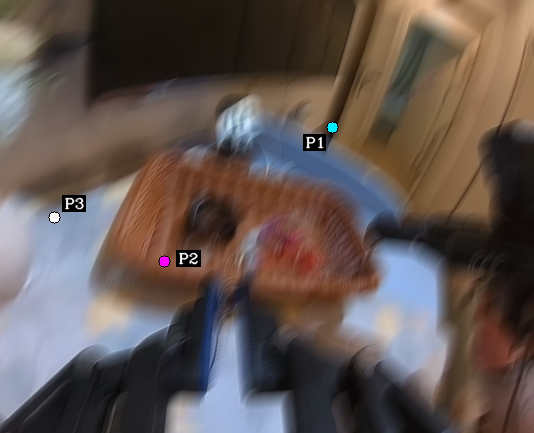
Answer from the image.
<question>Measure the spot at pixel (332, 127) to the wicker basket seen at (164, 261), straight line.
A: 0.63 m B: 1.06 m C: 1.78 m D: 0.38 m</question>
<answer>C</answer>
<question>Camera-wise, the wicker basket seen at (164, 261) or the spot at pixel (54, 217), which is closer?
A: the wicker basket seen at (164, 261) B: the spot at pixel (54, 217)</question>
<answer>A</answer>
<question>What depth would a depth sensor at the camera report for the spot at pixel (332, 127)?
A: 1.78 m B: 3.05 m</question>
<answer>A</answer>
